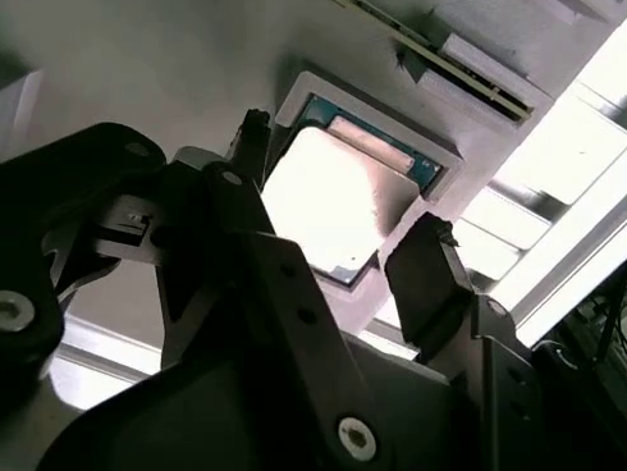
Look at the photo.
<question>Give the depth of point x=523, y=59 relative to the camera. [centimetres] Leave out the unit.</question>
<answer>14.9</answer>
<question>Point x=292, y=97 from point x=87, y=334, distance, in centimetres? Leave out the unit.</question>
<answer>14.5</answer>
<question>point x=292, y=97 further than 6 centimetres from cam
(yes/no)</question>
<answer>yes</answer>
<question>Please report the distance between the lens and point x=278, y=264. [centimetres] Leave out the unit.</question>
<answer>8.7</answer>
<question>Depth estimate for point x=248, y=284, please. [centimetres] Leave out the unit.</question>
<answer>8.3</answer>
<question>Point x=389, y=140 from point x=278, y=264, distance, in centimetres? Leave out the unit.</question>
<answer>7.9</answer>
